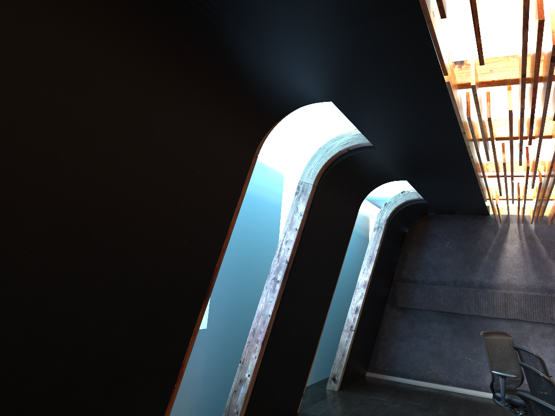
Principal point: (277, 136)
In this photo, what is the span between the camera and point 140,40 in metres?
2.57

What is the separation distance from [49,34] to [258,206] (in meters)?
4.57

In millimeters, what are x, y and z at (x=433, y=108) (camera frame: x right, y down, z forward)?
(1215, -223, 3695)

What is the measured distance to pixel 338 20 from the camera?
8.46 ft

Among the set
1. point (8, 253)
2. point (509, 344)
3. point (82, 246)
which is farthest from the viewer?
point (509, 344)

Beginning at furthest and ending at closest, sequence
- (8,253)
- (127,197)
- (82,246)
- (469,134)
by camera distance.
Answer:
1. (469,134)
2. (127,197)
3. (82,246)
4. (8,253)

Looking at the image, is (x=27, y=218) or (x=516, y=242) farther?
(x=516, y=242)

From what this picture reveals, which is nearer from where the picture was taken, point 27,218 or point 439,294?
point 27,218

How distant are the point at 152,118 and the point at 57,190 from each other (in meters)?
0.69

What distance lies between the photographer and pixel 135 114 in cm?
273

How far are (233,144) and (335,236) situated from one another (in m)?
2.83

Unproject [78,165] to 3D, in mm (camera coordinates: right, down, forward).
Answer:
(-1033, 150, 2473)

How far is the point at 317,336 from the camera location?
20.2 feet

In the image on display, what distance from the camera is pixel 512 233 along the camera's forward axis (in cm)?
856

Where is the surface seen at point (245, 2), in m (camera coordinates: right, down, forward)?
(-0.17, -0.70, 2.49)

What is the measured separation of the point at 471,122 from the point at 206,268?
2316 mm

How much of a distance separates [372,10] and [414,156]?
296cm

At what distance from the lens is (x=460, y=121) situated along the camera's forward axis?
11.8ft

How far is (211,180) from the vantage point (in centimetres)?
348

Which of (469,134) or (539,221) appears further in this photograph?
(539,221)

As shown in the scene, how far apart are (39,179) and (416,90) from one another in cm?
246

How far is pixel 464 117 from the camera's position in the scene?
3.85 meters

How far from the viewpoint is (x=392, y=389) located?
796cm
